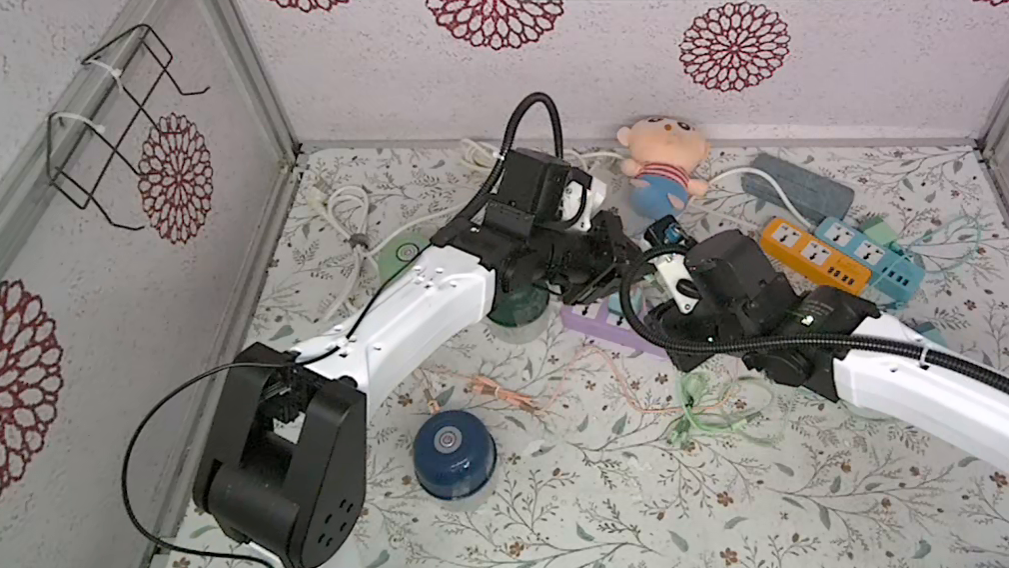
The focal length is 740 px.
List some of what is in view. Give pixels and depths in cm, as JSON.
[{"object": "teal power strip", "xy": [897, 274], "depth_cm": 104.2}]
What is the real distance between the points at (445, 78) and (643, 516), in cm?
71.6
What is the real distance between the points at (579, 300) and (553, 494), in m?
0.254
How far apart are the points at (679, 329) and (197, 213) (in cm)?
70.8
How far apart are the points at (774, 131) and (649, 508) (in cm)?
67.8
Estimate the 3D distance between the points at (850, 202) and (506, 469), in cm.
64.3
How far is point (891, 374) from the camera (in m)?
0.539
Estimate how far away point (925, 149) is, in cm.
124.7
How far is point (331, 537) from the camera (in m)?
0.490
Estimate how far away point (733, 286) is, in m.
0.635
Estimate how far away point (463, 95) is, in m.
1.212
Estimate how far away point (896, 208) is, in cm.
115.8
